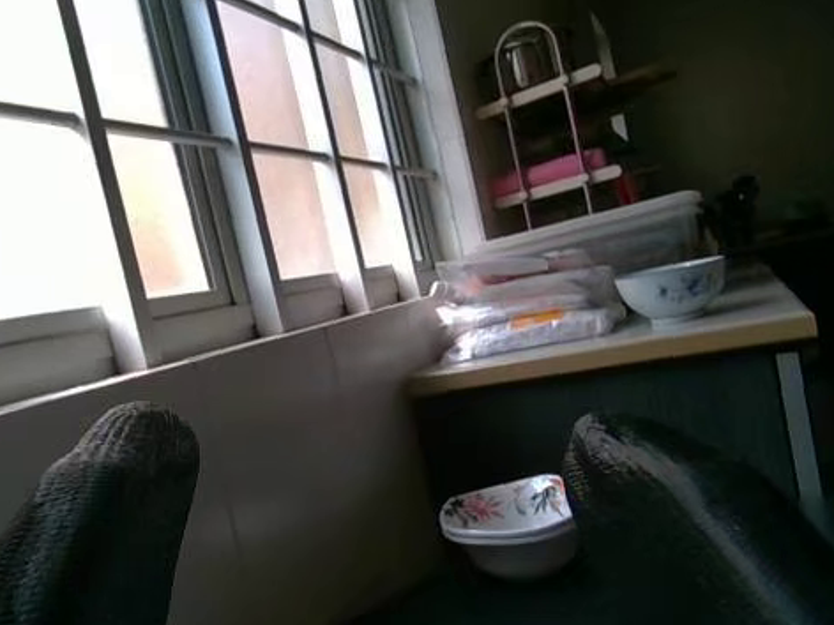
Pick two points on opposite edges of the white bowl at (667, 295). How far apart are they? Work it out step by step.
True span ≈ 10.1 cm
Edge pixels: (628, 303), (723, 284)
Apparent span = √((723 - 628)² + (303 - 284)²) = 97 px
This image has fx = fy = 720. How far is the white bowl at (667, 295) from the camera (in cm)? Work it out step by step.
Distance = focal length · true span / apparent span = 720 · 10.1 / 97 = 75.0 cm
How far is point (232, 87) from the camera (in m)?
0.749
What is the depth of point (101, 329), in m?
0.577
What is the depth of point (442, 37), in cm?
120.6
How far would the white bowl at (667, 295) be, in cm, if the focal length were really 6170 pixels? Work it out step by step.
Distance = focal length · true span / apparent span = 6170 · 10.1 / 97 = 642.4 cm
